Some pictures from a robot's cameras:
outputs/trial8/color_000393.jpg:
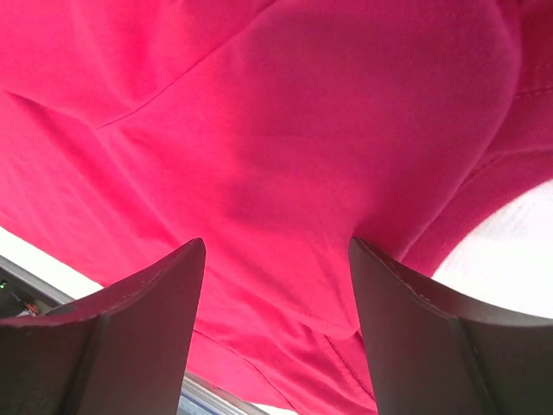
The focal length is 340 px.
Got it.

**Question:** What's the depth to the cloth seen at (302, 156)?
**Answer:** Somewhere near 14.1 cm.

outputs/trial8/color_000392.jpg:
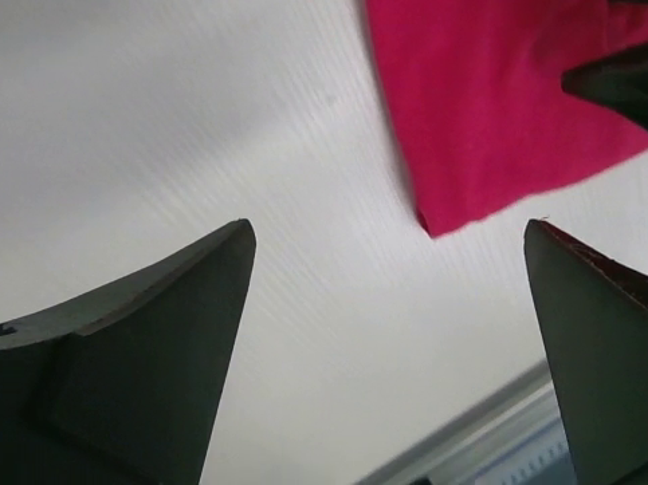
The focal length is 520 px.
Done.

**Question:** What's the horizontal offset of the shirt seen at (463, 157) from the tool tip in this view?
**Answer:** My estimate is 4.7 cm right.

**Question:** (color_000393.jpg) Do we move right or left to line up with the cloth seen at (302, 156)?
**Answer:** That's right.

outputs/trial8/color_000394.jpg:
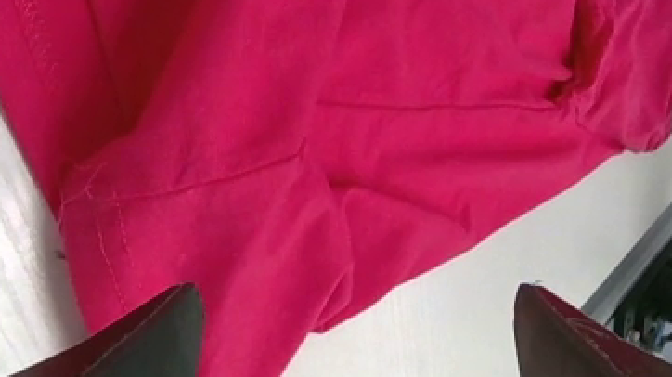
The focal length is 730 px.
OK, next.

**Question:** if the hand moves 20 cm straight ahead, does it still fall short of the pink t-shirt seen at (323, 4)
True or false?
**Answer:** false

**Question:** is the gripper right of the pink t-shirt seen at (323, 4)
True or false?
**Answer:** true

